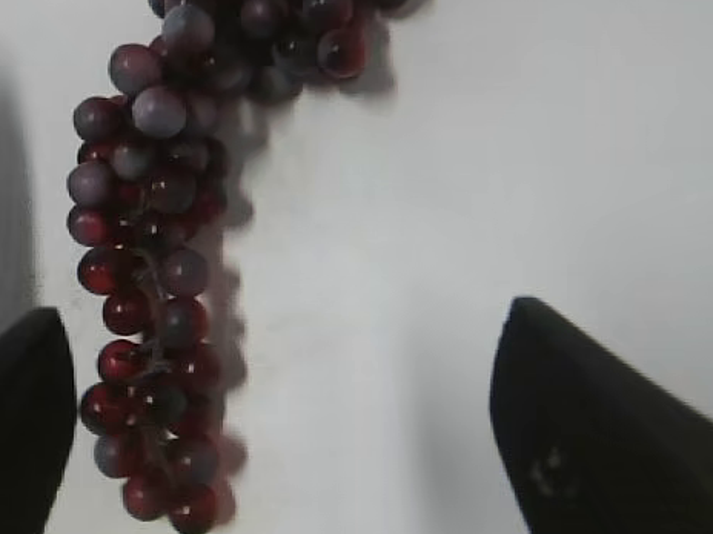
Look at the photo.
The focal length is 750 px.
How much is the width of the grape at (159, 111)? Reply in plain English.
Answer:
Somewhere near 0.7in.
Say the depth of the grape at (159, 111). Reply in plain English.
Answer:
Close to 9.6in.
